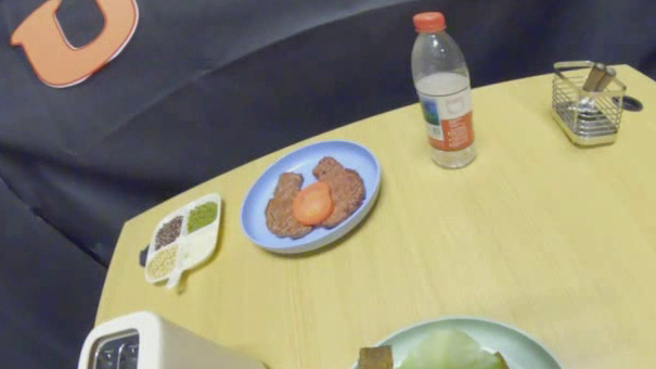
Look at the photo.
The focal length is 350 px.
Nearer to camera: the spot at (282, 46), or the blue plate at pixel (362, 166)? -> blue plate at pixel (362, 166)
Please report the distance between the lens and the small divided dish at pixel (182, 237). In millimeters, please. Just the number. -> 549
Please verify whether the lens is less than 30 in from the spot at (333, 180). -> Yep
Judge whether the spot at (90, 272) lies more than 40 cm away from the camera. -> Yep
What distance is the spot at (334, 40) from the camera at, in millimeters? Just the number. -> 649
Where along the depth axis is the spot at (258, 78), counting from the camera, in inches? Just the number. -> 27.1
